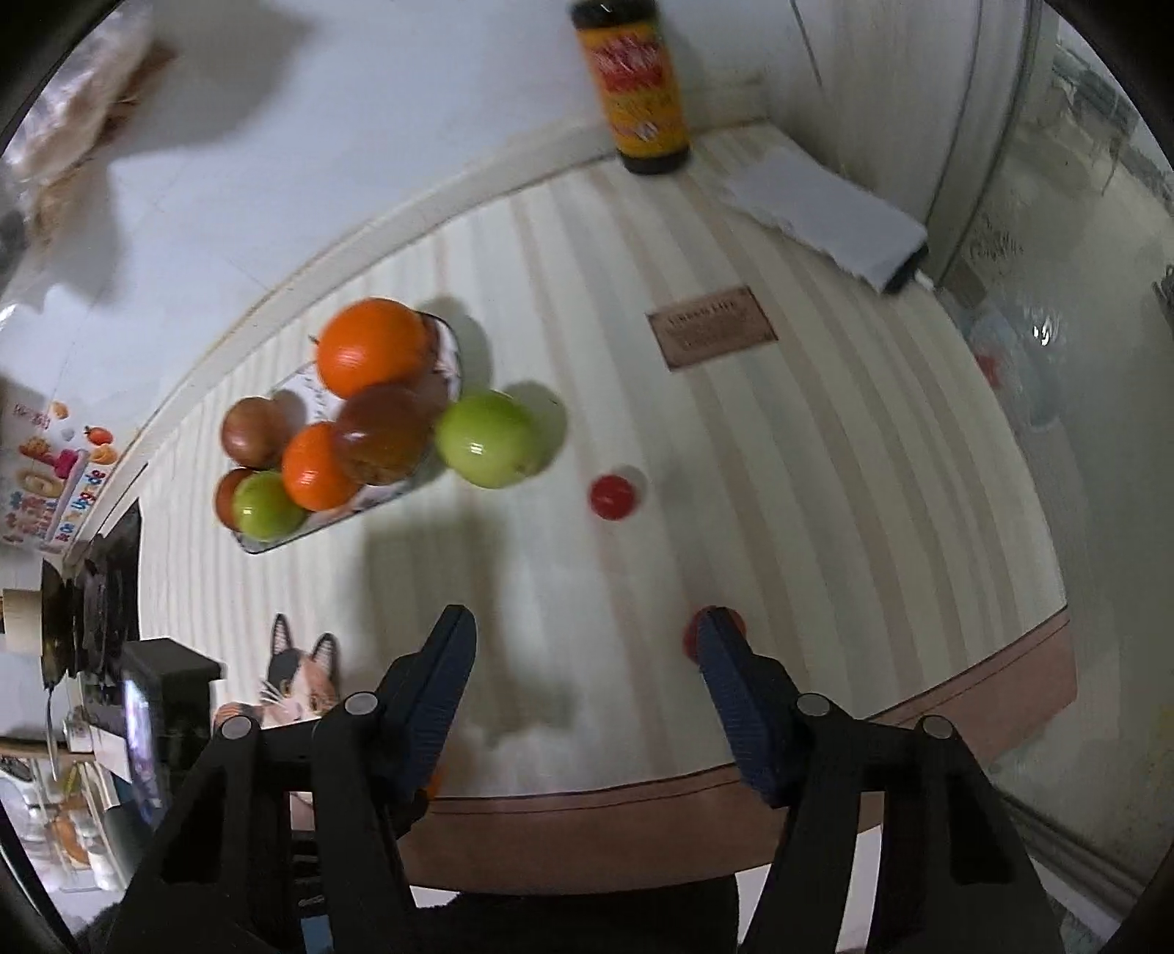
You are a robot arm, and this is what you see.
Starting at the middle of the photo, does the path to the small orange @ (315, 481) head towards or away from the left border?
Answer:
Towards.
If the box drawn around the small orange @ (315, 481) is expanded until it covers the dark sauce bottle @ (654, 137) too, which vertical edge of the box stays where it was, the right or left one?
Answer:
Left.
